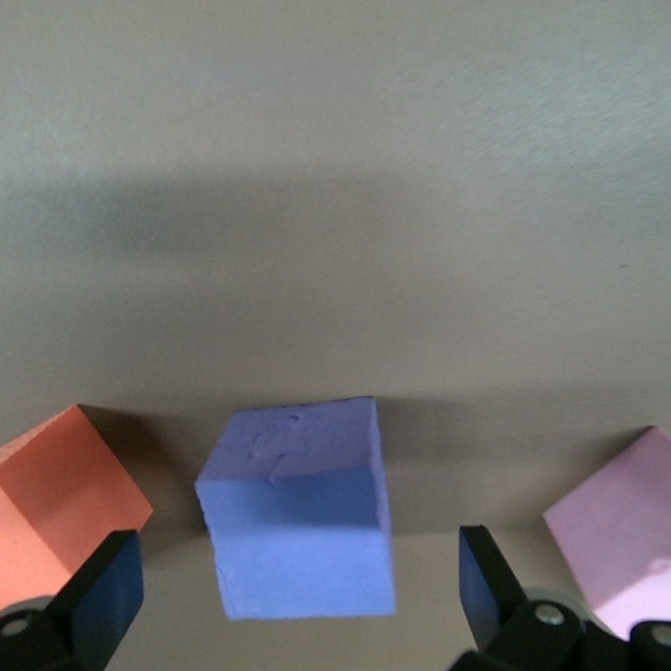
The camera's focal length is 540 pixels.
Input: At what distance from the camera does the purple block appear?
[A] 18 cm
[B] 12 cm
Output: A
